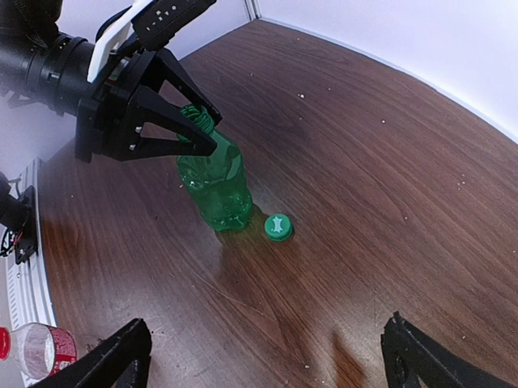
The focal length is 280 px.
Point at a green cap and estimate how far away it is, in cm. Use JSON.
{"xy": [278, 225], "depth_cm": 29.9}
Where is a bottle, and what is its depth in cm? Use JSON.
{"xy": [214, 178], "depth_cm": 24.1}
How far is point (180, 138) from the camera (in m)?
0.21
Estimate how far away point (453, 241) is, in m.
0.25
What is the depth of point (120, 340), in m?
0.07
